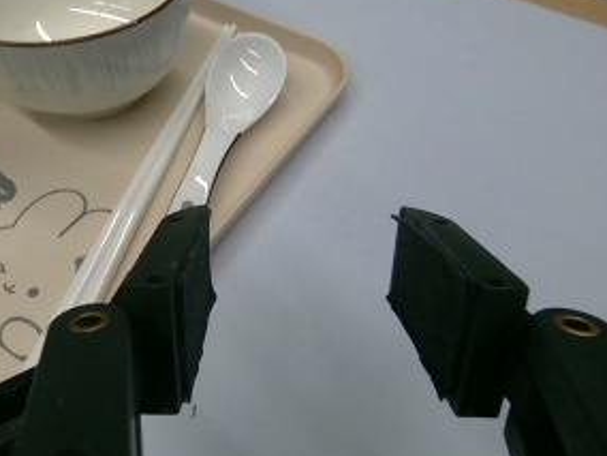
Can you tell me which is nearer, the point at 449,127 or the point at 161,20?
the point at 161,20

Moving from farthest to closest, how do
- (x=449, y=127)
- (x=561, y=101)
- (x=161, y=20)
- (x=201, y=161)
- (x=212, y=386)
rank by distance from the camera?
(x=561, y=101) → (x=449, y=127) → (x=201, y=161) → (x=161, y=20) → (x=212, y=386)

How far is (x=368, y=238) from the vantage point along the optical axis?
0.217m

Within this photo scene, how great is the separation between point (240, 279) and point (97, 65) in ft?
0.357

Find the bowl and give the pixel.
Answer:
(60, 35)

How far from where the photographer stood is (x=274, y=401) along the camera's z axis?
172 millimetres

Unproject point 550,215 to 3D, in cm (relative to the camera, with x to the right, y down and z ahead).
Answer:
(11.9, -0.6, 23.7)

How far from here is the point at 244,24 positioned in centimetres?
29.1

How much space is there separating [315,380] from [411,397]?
0.036 m

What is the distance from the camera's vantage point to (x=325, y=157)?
0.243 m

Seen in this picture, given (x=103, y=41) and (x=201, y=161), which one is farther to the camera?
(x=201, y=161)

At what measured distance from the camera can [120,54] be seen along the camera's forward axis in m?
0.190

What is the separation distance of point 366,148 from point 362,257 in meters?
0.067

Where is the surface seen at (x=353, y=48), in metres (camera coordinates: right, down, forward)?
(0.031, -0.114, 0.297)

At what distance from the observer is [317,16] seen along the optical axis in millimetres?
314

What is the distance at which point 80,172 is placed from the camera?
220 mm

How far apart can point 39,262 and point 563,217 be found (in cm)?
24.4

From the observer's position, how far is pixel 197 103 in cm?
25.3
